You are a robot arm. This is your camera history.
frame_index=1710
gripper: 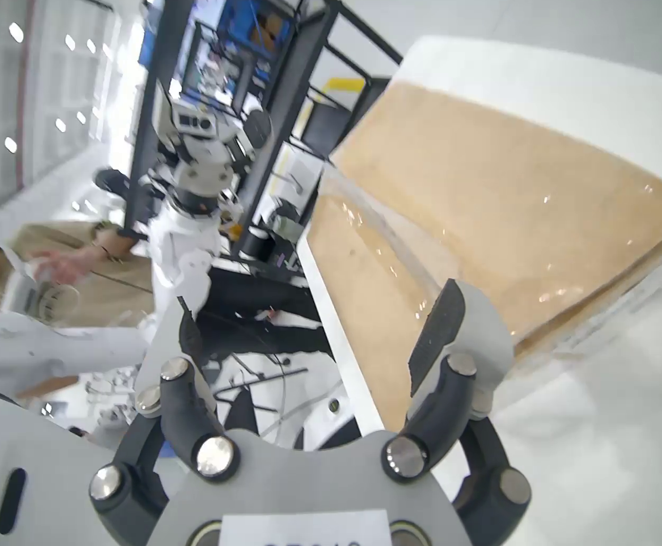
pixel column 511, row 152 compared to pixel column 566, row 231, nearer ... Pixel column 566, row 231.
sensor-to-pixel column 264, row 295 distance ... 100.1cm.
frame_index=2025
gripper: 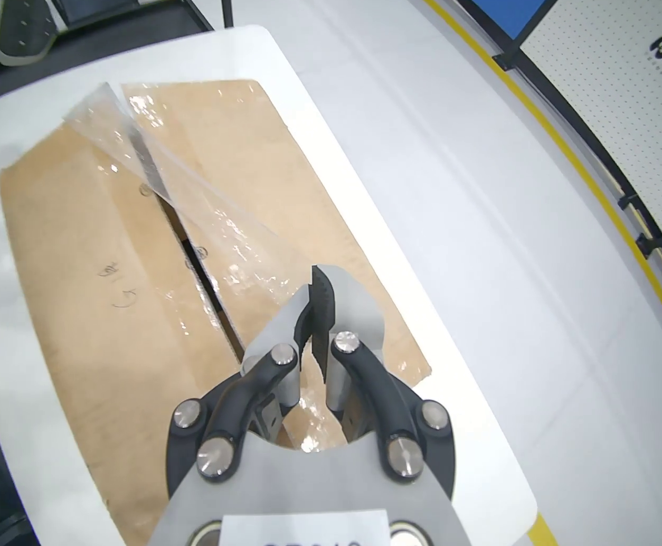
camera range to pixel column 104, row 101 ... 18.9cm.
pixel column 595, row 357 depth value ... 110.0cm.
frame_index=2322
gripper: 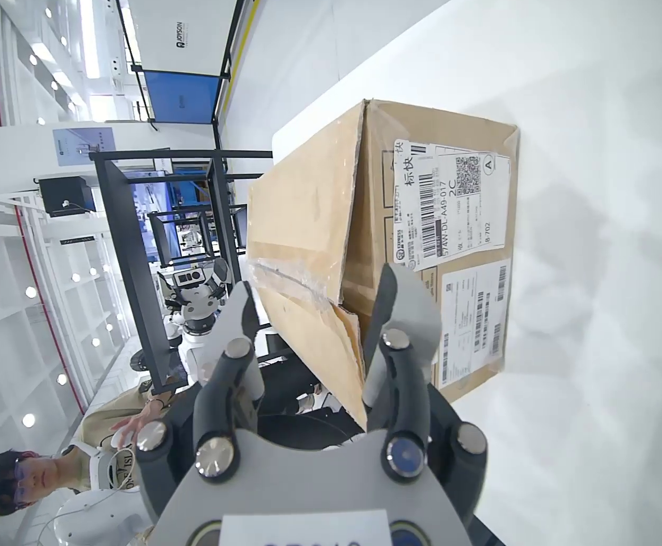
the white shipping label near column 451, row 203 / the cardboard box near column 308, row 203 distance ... 11.0cm.
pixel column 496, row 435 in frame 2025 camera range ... 36.2cm.
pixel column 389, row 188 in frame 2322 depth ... 16.0cm.
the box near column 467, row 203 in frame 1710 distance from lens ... 19.3cm.
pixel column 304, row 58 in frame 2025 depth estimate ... 127.8cm.
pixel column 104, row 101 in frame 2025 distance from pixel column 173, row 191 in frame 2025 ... 11.1cm.
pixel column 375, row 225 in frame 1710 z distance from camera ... 27.2cm.
